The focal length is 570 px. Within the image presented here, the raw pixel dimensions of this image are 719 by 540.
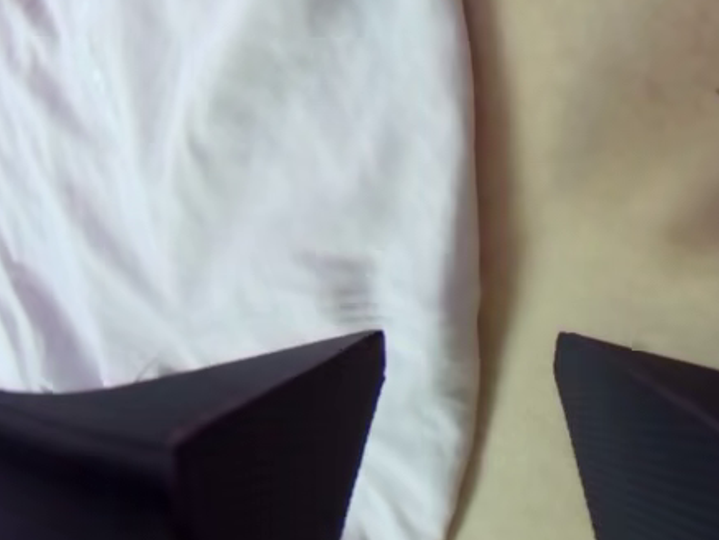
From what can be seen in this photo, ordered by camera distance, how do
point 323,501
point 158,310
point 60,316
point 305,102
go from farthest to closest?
point 60,316 → point 158,310 → point 305,102 → point 323,501

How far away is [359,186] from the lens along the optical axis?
15.2cm

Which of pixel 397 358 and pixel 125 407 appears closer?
pixel 125 407

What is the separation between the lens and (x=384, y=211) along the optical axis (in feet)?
0.493

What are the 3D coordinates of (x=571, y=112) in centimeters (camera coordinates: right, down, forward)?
(4.6, -3.4, 11.3)

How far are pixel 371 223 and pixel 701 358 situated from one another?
92mm

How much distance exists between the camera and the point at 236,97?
0.167m

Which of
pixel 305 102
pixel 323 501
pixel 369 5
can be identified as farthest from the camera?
pixel 305 102

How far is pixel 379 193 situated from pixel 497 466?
8.9cm

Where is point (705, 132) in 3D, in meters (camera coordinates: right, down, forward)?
(0.070, -0.027, 0.098)

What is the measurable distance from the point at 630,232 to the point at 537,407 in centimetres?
5.7

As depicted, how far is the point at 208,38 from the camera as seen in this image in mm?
166

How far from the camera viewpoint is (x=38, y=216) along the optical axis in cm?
28.8

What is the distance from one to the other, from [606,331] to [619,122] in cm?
5.1

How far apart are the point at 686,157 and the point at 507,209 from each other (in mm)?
44

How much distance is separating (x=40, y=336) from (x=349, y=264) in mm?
299

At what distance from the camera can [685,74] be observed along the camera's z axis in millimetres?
96

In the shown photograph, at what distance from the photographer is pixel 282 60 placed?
0.152m

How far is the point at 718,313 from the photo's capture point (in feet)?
0.359

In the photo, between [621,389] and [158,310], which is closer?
[621,389]

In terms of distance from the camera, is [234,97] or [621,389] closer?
[621,389]

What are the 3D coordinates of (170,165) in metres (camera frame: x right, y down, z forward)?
(-0.070, -0.036, 0.197)

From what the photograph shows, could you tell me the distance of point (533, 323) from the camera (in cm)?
13.7
